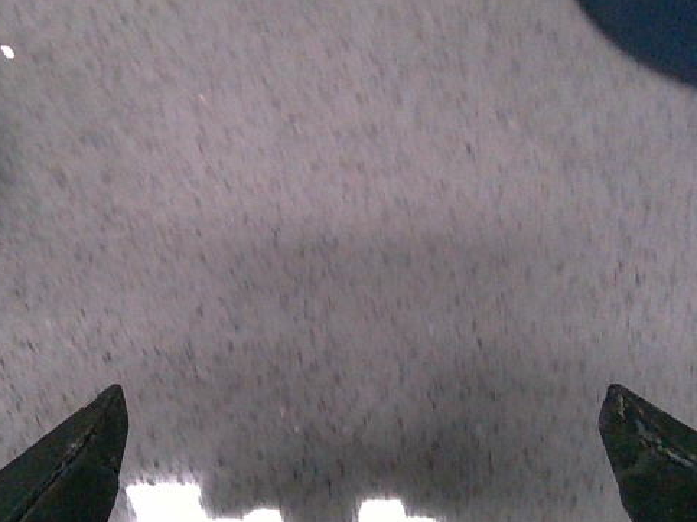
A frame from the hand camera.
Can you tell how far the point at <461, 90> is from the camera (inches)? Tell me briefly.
From where the picture was taken, the point at <461, 90> is about 10.3 in away.
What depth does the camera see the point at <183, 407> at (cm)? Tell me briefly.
The point at <183, 407> lies at roughly 22.2 cm from the camera.
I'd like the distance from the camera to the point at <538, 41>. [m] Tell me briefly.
The distance from the camera to the point at <538, 41> is 0.268 m.
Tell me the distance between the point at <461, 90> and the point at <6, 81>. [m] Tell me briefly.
The point at <6, 81> lies at a distance from the point at <461, 90> of about 0.201 m.
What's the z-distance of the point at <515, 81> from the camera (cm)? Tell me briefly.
Looking through the camera, the point at <515, 81> is about 26.4 cm away.
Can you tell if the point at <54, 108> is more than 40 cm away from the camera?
No
